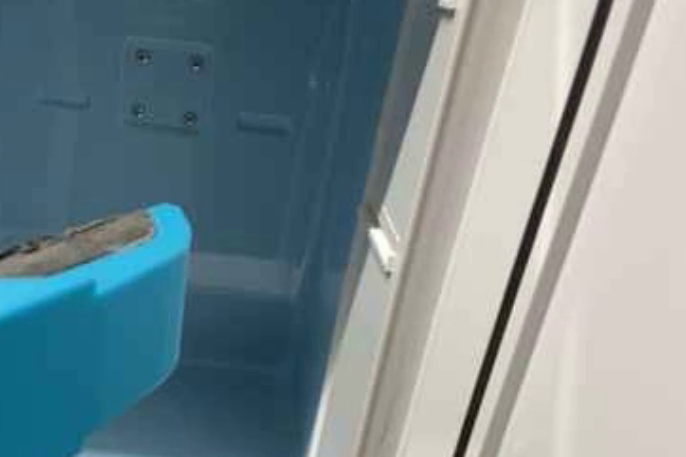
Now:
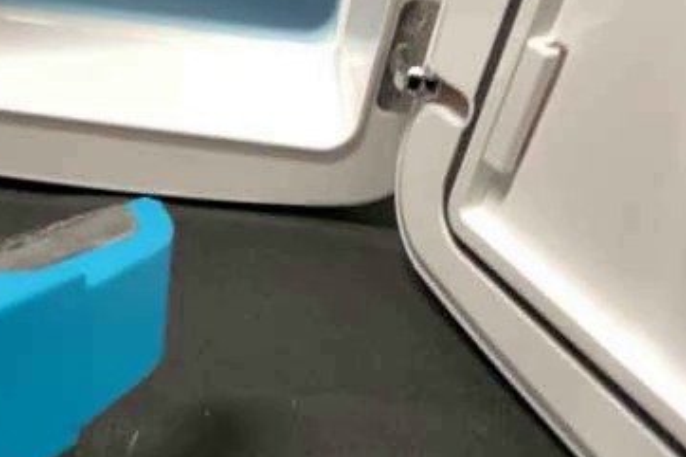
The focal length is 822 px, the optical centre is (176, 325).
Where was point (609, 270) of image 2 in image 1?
out of view
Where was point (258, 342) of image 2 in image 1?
out of view
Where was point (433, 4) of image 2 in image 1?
out of view
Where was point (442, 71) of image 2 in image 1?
out of view
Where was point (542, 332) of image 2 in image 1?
out of view
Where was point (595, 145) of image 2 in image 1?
out of view
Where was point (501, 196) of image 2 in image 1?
out of view
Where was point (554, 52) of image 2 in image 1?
out of view
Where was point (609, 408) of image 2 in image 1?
out of view
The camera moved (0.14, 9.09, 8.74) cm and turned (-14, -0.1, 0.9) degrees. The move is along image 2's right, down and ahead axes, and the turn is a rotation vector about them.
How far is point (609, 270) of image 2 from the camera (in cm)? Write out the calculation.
In image 1: out of view, so can't triangulate
Depth by eye: about 19.7 cm
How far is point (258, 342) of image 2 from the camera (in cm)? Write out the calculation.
In image 1: out of view, so can't triangulate
Depth by eye: about 23.8 cm
